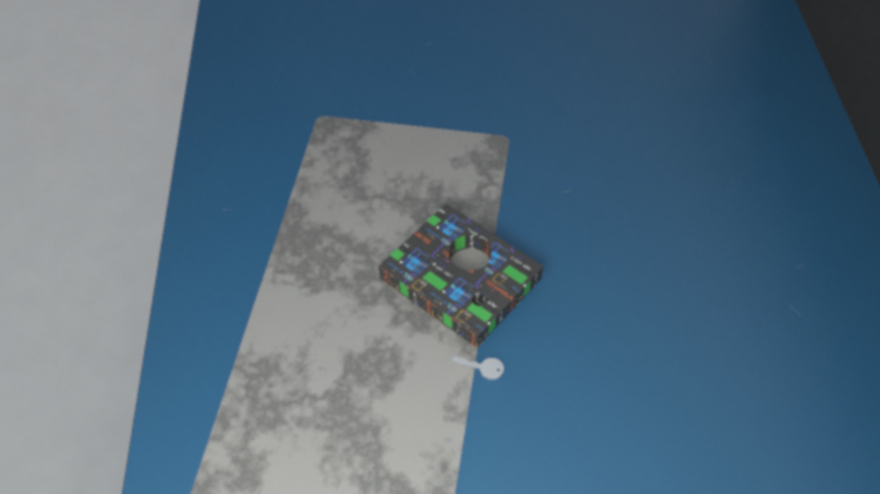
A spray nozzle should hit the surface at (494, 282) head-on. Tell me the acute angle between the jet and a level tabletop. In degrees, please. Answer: roughly 90 degrees
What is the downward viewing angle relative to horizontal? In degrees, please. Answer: roughly 54 degrees
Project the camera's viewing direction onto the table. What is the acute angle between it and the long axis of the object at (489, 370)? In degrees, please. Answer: roughly 79 degrees
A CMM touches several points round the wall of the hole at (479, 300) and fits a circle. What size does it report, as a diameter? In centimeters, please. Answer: roughly 1.5 cm
